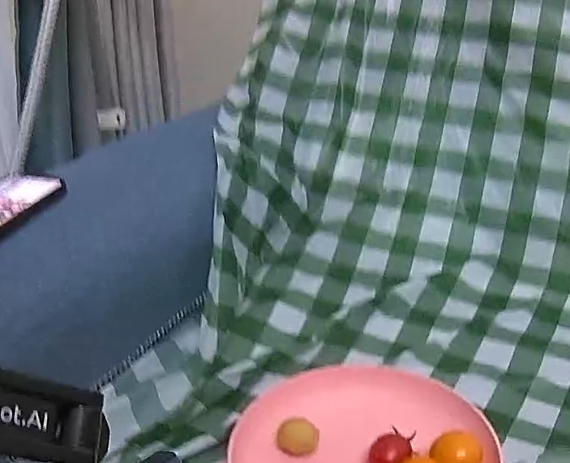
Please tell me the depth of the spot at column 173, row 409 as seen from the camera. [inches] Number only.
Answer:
18.4
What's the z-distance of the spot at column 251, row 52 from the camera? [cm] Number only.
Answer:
77.3
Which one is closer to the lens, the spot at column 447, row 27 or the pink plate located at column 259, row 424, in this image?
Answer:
pink plate located at column 259, row 424
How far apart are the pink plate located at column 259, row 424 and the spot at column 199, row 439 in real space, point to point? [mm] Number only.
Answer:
49
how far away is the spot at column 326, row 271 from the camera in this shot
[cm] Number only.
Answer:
66.6
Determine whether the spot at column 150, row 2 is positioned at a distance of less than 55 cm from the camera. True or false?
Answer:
False.
